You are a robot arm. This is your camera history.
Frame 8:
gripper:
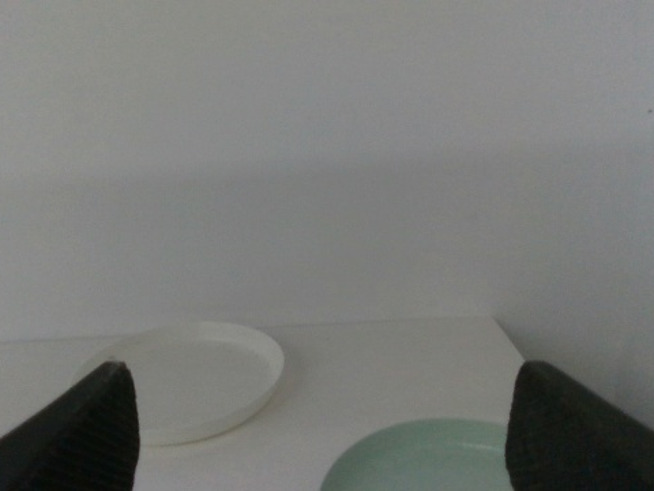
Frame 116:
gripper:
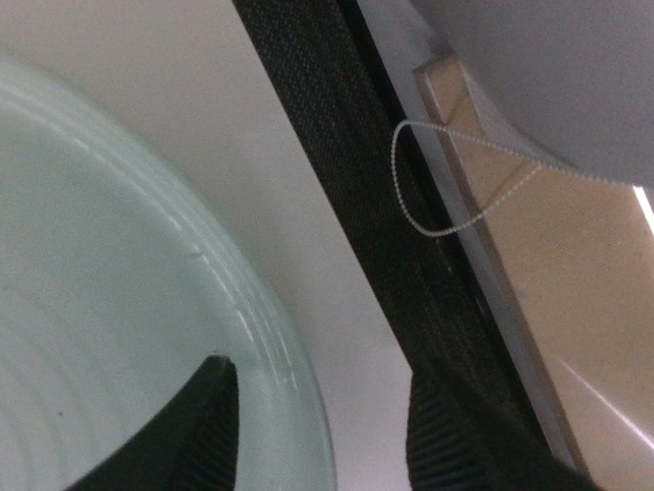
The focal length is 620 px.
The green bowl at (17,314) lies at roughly 12.3 centimetres from the camera.
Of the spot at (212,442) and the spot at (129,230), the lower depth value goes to the spot at (212,442).
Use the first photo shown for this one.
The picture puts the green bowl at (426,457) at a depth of 45.4 centimetres.
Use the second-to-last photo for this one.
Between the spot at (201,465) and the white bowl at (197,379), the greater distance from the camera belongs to the white bowl at (197,379).
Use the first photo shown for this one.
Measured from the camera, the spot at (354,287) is 66.1 centimetres away.
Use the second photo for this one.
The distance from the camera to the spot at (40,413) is 13.0 centimetres.
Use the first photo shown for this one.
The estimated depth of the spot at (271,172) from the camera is 61.6 centimetres.
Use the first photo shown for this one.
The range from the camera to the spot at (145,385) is 54.4 centimetres.
